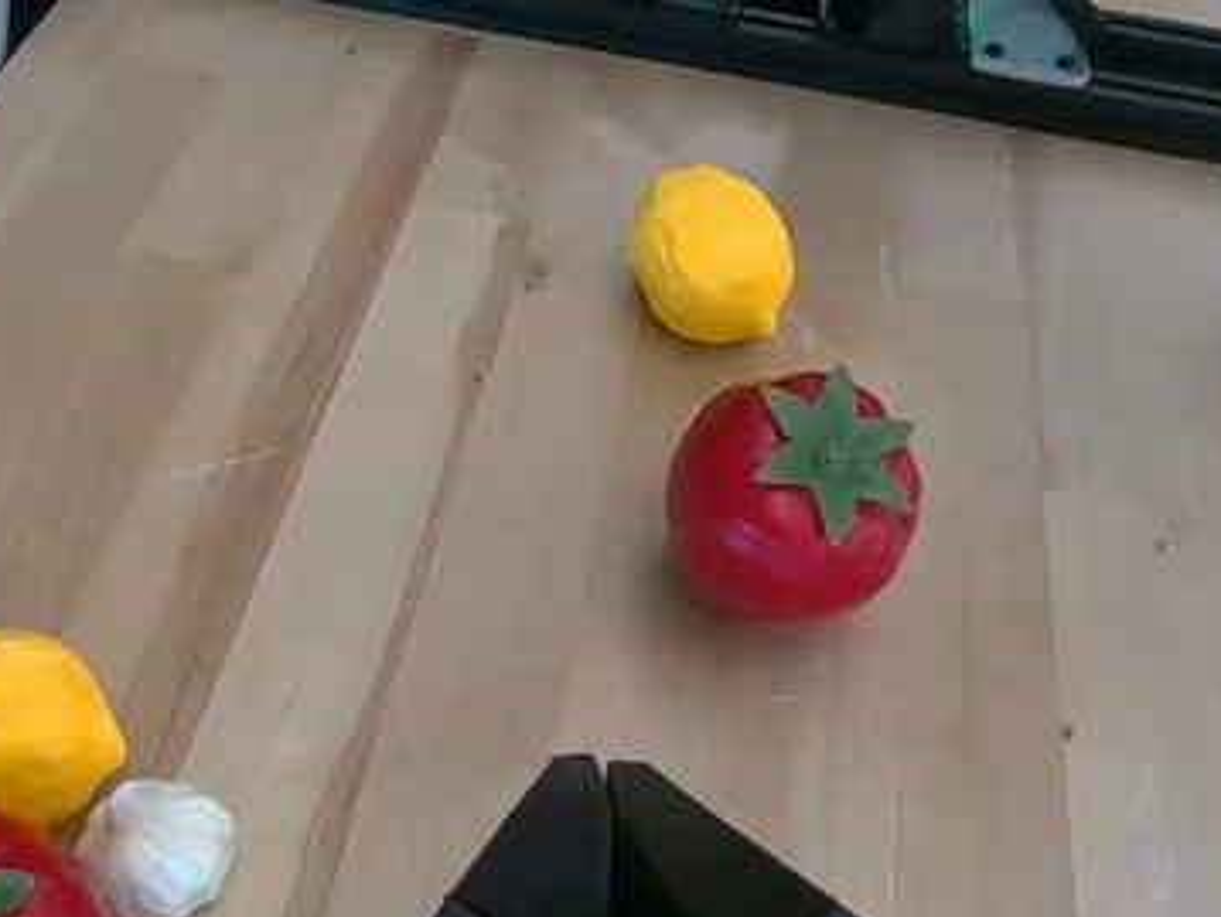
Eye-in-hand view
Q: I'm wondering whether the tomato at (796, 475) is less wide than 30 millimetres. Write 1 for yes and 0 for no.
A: 0
